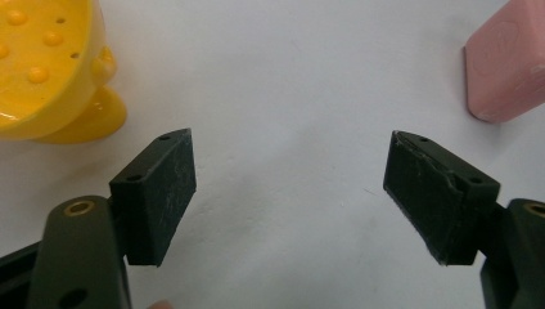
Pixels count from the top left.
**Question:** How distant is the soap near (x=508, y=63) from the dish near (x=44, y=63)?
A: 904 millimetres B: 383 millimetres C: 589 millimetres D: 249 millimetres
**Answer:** D

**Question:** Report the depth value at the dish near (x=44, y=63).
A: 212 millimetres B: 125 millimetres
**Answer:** B

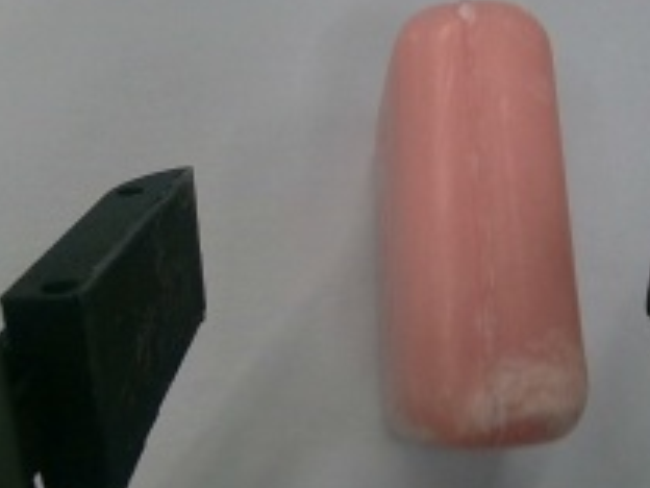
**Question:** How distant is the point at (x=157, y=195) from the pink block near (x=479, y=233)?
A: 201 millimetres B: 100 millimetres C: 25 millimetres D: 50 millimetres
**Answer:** D

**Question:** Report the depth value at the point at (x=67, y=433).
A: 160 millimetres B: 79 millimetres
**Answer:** B

